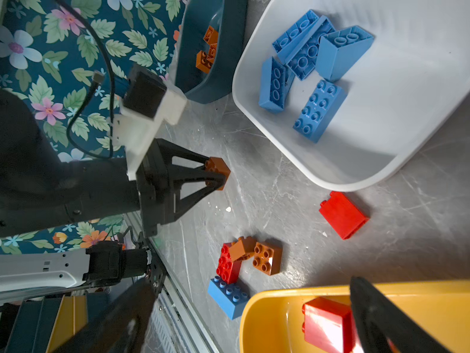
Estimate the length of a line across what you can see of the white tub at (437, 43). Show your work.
Physical size ≈ 23.6 cm
Opposite edges: (233, 95), (465, 95)
Size in pixels = 465 − 233 = 232 px
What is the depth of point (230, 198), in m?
0.358
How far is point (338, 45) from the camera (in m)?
0.224
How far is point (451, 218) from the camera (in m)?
0.164
